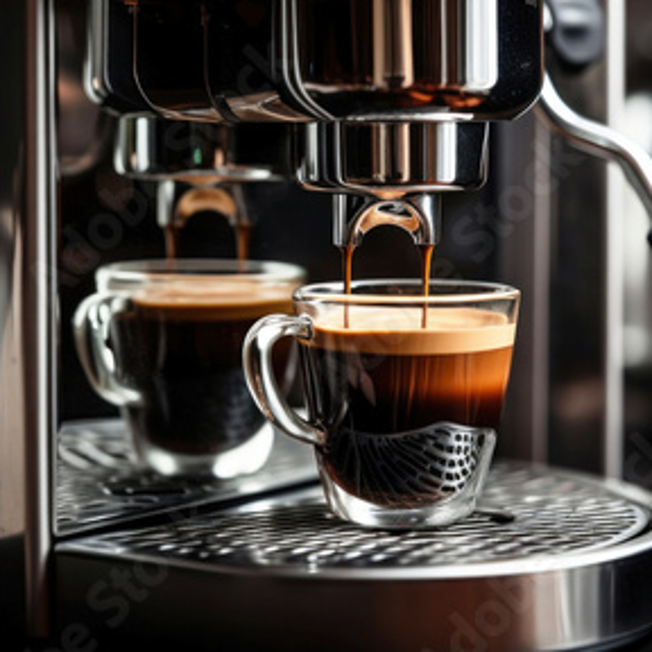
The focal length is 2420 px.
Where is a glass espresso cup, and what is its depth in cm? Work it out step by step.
Position in the image: (392, 392)
Opposite edges: (302, 288), (478, 494)
Span in the image = √((478 − 302)² + (494 − 288)²) = 271 px
True span ≈ 7.9 cm
Distance = focal length × true span / span in the image = 2420 × 7.9 / 271 = 70.5 cm
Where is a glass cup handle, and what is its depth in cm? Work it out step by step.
Position in the image: (266, 374)
Opposite edges: (266, 318), (288, 435)
Span in the image = √((288 − 266)² + (435 − 318)²) = 119 px
True span ≈ 3.5 cm
Distance = focal length × true span / span in the image = 2420 × 3.5 / 119 = 71.2 cm
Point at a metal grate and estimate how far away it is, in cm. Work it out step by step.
Position in the image: (342, 546)
Opposite edges: (75, 546), (650, 515)
Span in the image = √((650 − 75)² + (546 − 515)²) = 576 px
True span ≈ 16.9 cm
Distance = focal length × true span / span in the image = 2420 × 16.9 / 576 = 71.0 cm
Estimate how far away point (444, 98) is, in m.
0.657
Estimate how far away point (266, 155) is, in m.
0.750
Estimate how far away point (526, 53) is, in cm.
67.2
